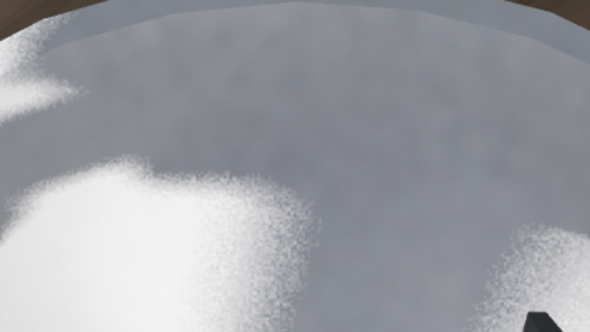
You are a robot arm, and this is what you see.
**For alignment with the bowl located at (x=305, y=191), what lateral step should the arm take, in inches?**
Right by 0.5 inches.

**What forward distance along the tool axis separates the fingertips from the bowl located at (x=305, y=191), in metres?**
0.025 metres.

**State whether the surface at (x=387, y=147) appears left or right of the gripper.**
Right.

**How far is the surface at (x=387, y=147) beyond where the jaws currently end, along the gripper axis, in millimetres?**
25 millimetres.

